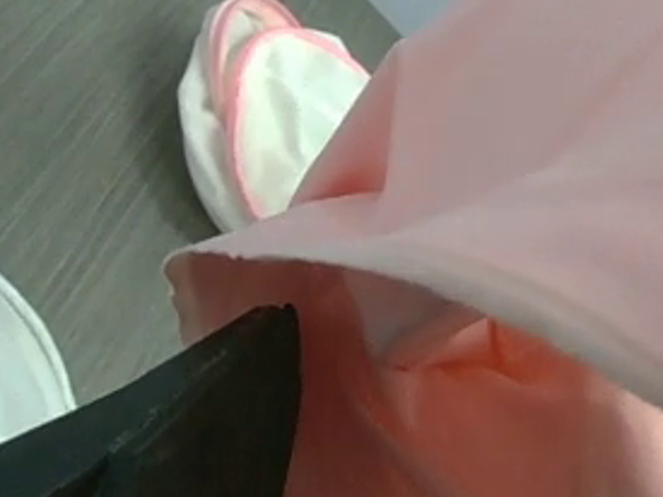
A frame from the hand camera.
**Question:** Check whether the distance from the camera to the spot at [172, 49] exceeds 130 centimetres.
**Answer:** no

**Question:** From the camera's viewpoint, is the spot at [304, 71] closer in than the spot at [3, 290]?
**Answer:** no

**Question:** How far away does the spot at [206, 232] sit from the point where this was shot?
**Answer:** Looks like 53.8 centimetres.

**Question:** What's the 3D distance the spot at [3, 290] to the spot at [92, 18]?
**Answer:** Around 16.8 centimetres.

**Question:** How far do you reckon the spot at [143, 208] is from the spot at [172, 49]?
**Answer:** Around 10.6 centimetres.

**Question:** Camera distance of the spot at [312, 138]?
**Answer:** Around 54.3 centimetres.

